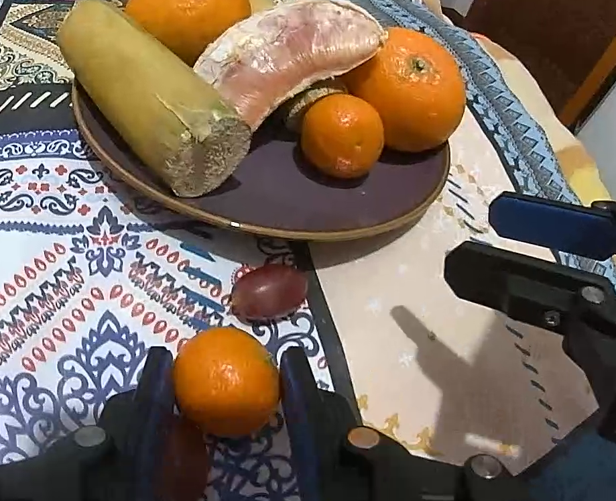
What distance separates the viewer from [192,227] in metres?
0.155

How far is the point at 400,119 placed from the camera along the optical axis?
18.0 centimetres

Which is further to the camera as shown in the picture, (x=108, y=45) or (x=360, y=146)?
(x=360, y=146)

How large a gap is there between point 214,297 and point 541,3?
2.120 meters

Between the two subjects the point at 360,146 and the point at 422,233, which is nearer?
the point at 360,146

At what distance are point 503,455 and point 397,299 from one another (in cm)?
8.2

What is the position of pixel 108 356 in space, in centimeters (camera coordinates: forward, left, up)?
(12.1, 6.5, -3.5)

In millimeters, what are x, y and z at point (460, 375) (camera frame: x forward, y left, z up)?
(157, -64, -50)

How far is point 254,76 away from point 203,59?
0.024 meters

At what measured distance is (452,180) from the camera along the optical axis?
0.226m

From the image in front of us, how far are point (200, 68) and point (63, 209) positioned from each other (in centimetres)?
8.3

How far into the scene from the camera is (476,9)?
5.854 feet

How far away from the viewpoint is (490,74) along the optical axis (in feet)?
1.058

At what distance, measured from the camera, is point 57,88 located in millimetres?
169

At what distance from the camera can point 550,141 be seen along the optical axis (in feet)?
1.005

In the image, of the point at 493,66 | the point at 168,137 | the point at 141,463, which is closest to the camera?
the point at 141,463

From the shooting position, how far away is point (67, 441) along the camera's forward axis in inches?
2.59

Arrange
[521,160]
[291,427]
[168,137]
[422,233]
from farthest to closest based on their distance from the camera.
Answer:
[521,160], [422,233], [168,137], [291,427]

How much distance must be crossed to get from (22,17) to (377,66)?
235 millimetres

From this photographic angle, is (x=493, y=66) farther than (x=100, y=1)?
Yes

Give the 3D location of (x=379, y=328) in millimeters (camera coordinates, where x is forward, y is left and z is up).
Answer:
(157, -28, -30)

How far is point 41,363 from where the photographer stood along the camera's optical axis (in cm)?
11.0

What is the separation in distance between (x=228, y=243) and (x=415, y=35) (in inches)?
5.37
